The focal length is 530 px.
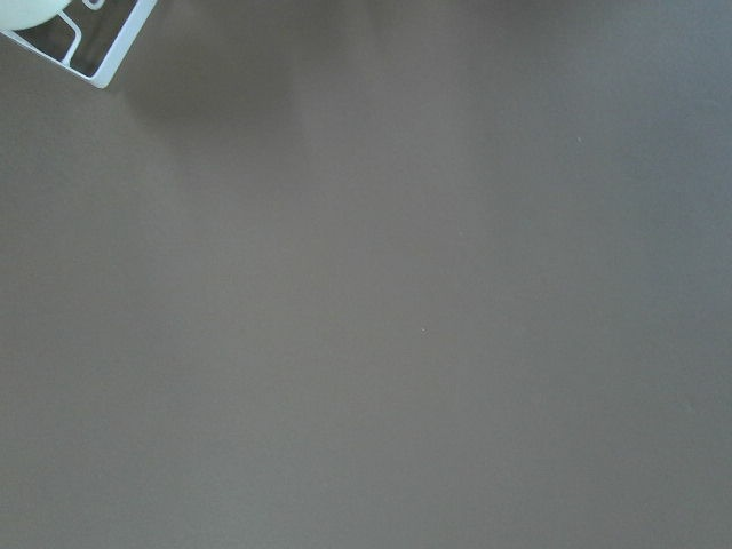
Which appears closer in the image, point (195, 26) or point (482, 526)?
point (482, 526)

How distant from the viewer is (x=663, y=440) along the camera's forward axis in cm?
31.5

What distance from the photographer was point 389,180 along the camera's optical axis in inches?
13.42

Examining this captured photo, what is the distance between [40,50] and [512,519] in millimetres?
425

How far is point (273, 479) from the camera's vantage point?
332 millimetres

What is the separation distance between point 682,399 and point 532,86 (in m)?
0.213

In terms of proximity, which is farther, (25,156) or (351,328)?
(25,156)

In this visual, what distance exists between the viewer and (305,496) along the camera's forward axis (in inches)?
12.99

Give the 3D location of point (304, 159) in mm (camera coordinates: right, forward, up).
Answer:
(-40, 345, 77)

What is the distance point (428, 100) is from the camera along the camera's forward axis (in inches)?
13.50

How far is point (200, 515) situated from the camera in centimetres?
33.3

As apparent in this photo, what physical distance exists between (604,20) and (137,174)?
1.045 ft

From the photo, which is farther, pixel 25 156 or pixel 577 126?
pixel 25 156

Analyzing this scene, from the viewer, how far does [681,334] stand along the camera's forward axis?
318mm

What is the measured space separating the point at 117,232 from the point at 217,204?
69 millimetres

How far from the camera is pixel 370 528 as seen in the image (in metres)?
0.326

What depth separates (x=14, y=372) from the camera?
13.68 inches

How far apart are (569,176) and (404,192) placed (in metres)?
0.103

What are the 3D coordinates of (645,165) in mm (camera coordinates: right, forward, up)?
(173, 330, 70)

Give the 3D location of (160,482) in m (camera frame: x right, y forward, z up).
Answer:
(-0.130, 0.336, -0.129)

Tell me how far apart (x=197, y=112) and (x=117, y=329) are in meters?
0.152
